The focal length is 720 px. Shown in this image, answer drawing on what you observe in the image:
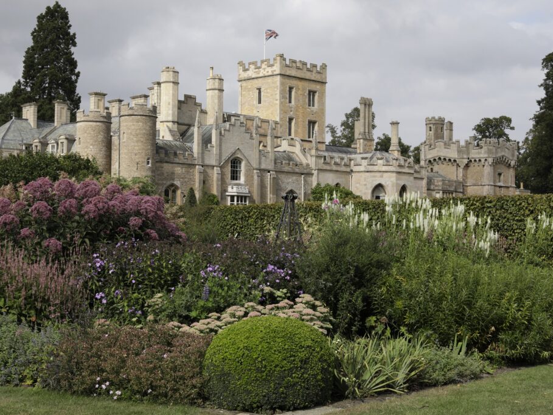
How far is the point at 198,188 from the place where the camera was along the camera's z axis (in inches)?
1728

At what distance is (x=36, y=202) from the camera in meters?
12.5

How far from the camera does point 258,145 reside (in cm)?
4861

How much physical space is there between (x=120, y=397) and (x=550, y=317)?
6.80 metres

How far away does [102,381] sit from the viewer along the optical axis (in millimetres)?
8416

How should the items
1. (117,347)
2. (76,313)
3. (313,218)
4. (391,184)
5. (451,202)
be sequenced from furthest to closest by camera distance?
(391,184) > (313,218) > (451,202) > (76,313) > (117,347)

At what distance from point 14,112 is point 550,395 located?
6103cm

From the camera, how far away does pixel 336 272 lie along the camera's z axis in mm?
11356

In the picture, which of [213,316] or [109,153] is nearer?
[213,316]

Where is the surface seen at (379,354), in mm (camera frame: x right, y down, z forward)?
(1373, 1951, 9567)

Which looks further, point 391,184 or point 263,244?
point 391,184

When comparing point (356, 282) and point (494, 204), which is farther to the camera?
point (494, 204)

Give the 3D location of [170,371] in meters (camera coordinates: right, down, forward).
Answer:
(-1.22, 1.88, 8.21)

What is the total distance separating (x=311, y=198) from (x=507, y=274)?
38.6 metres

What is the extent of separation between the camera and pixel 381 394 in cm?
888

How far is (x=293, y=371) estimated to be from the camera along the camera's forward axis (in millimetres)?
7978

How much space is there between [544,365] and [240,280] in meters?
4.73

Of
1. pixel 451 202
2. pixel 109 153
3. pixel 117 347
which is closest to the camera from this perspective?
pixel 117 347

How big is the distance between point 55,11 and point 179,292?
59.2 metres

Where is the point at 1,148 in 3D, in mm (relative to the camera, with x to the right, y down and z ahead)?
(-19638, -4237, 50947)

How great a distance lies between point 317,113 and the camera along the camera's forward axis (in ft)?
203

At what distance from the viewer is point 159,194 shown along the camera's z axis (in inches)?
1571

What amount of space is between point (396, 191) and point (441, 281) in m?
41.9
